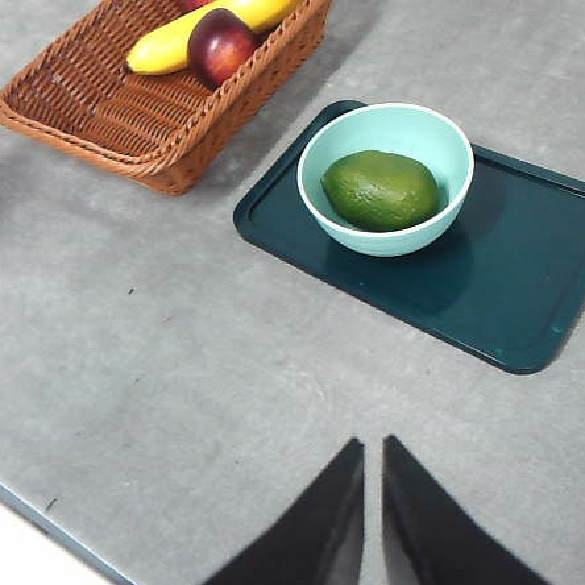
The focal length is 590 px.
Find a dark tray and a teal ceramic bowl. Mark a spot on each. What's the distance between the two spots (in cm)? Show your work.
Dark tray: at (501, 286), depth ≈ 41.1 cm
Teal ceramic bowl: at (417, 132), depth ≈ 43.5 cm
Gap in the image plane ≈ 12.7 cm
Depth gap = 43.5 − 41.1 = 2.4 cm
Distance = √(gap in the image plane² + depth gap²) = √(12.7² + 2.4²) = 12.9 cm
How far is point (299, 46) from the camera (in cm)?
52.8
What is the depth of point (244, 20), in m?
0.530
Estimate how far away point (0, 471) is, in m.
0.390
